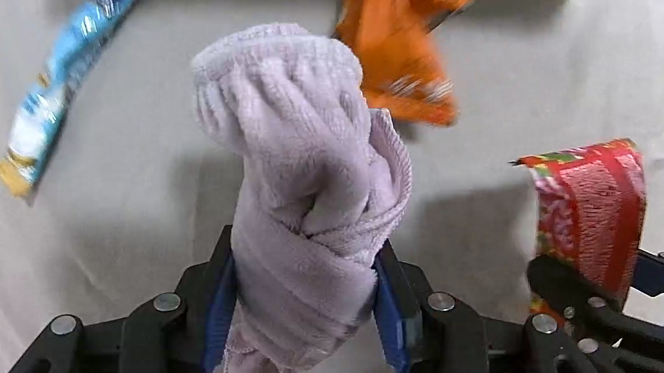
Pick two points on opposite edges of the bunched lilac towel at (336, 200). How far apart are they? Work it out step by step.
True size ≈ 4.7 cm
Edge pixels: (235, 211), (409, 193)
Size in the image = √((409 - 235)² + (211 - 193)²) = 175 px
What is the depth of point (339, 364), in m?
0.157
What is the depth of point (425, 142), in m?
0.162
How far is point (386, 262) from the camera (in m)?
0.093
